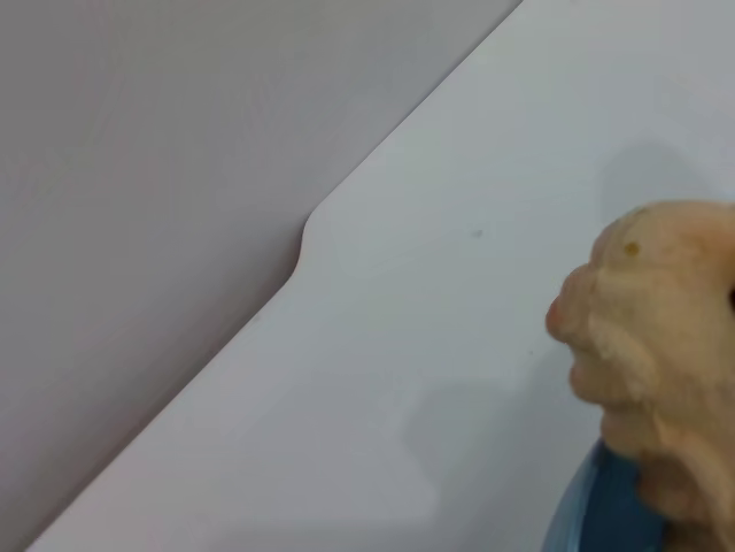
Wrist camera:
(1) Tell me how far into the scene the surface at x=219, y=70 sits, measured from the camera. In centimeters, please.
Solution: Around 32.7 centimeters.
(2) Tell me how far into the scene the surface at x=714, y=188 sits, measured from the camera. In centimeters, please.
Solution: Around 41.9 centimeters.
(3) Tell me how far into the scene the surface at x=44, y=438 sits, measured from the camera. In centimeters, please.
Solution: Around 33.4 centimeters.
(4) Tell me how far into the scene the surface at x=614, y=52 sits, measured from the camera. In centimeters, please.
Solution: Around 51.6 centimeters.
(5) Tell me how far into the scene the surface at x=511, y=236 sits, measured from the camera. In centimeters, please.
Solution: Around 41.1 centimeters.
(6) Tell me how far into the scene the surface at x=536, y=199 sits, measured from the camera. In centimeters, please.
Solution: Around 42.8 centimeters.
